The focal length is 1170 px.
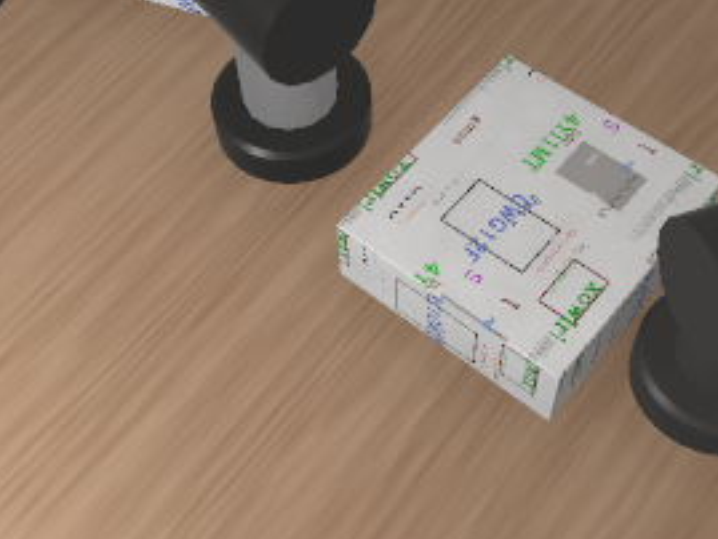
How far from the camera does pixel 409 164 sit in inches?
29.51

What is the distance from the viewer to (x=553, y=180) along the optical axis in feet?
2.424

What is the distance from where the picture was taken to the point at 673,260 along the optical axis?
0.623m

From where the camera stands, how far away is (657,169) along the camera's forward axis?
0.740 m

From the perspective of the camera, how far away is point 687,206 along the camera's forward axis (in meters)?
0.725
